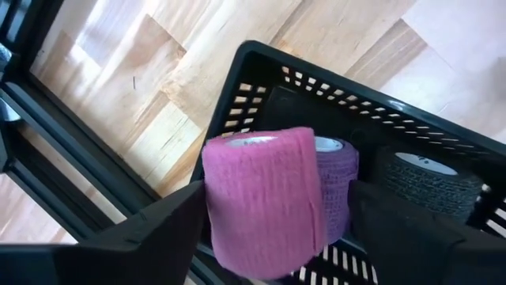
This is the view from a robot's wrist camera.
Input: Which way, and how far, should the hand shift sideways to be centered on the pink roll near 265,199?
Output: left 6 millimeters
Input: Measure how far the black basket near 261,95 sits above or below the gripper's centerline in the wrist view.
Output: up 30 millimeters
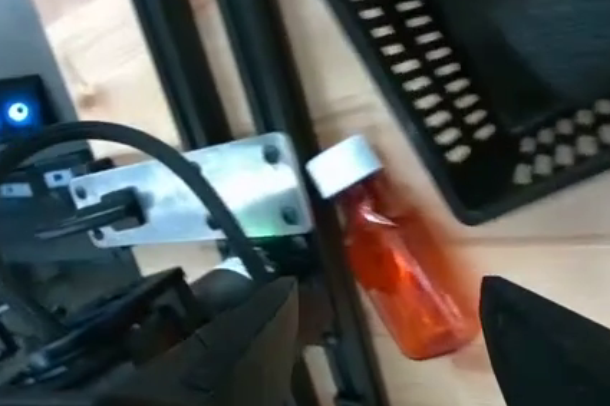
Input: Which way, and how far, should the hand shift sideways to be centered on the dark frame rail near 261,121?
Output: left 51 millimeters
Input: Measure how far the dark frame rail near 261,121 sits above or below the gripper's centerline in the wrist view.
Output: up 21 millimeters
